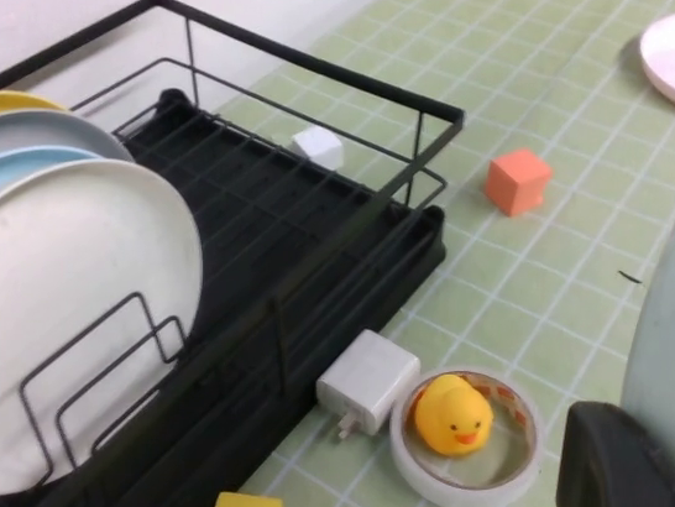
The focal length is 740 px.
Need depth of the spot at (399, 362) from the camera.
49.0 cm

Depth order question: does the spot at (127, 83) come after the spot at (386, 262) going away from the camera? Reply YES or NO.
YES

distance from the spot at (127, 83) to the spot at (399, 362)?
36.5 cm

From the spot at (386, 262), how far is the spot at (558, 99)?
32.2 cm

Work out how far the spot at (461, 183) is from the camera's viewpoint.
67.7 cm

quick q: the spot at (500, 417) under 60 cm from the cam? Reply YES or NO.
YES

